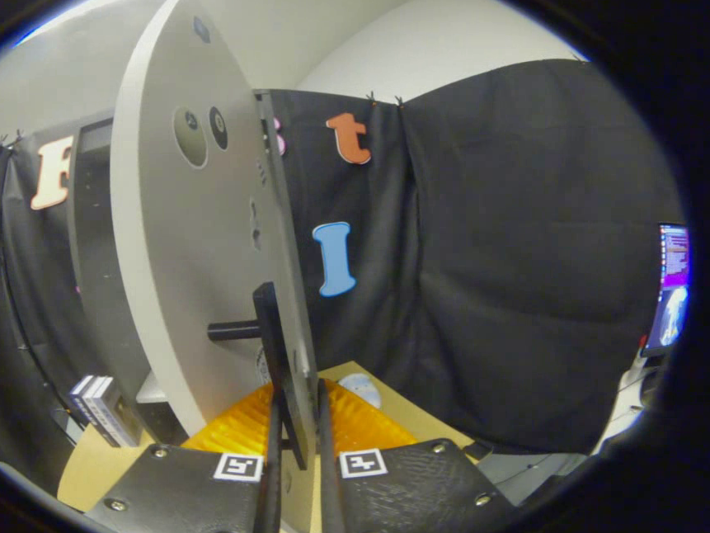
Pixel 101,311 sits 319 millimeters from the camera.
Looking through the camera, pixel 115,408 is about 437 millimeters away.
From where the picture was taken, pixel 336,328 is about 1054 millimeters away.
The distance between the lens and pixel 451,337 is 1126 millimeters.
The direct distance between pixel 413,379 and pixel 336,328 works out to 606 millimeters.
